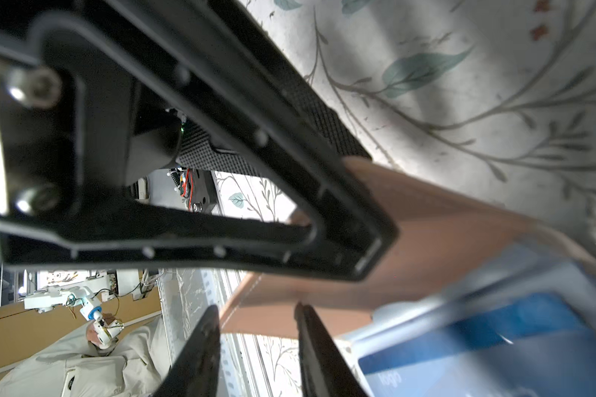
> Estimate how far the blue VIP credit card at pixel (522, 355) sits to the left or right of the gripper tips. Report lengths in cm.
right by 7.5 cm
